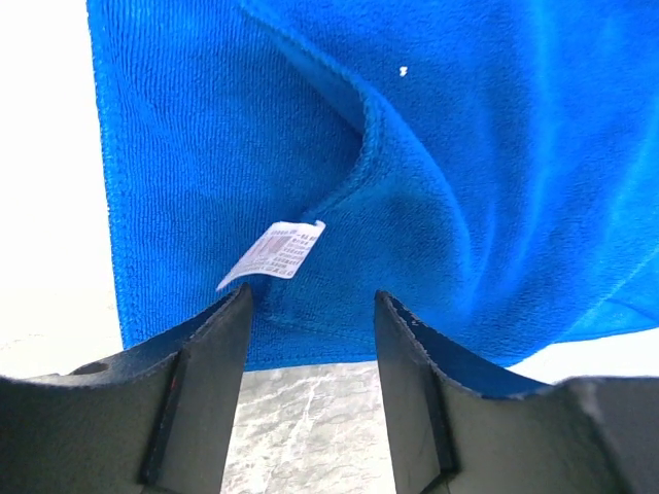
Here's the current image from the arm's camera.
Query: Find the distance between point (441, 104) and the camera. Report lengths in cm.
Result: 14.2 cm.
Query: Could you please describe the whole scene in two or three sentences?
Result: A bright blue cloth with a soft, towel-like texture lies partly folded on a pale surface, with a white tag attached to it. Two dark gripper fingers reach in from the bottom of the view, on either side of part of the cloth's lower edge.
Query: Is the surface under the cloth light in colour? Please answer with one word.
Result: Yes
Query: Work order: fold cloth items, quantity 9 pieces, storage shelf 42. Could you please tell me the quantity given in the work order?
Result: 9 pieces
Query: depth of the white label at (273, 252)
Report lengths in cm.
Result: 13.6 cm.
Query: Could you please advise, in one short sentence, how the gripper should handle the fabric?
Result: Pinch a folded edge gently and lift slowly so that it doesn't snag or slip.
